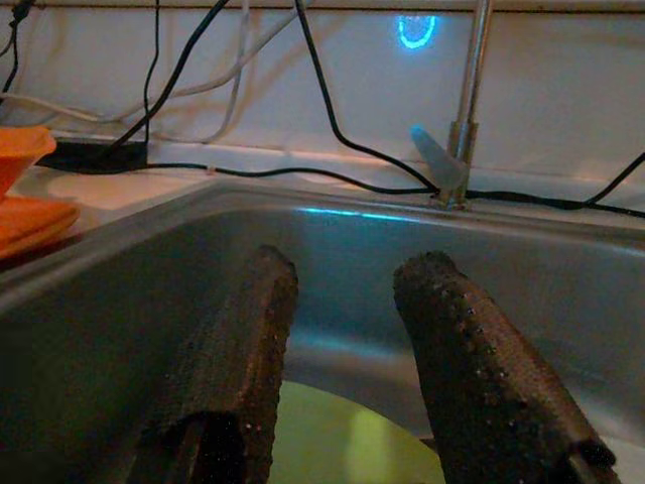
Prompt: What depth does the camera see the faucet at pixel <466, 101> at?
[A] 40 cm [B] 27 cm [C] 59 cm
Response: A

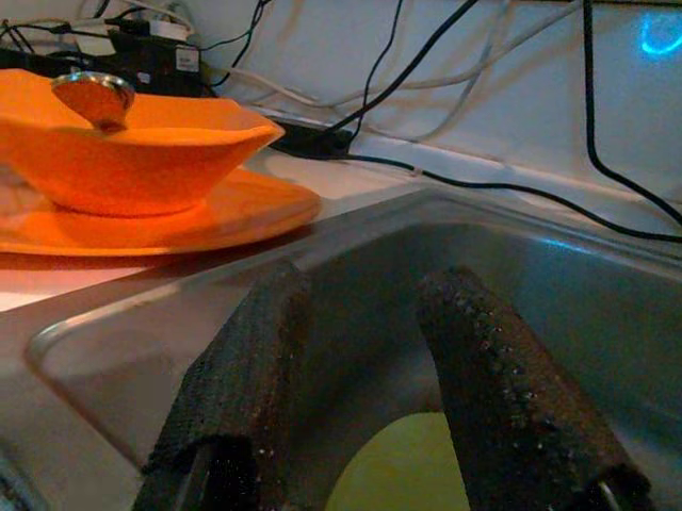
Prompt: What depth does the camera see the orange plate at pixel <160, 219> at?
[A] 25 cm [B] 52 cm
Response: A

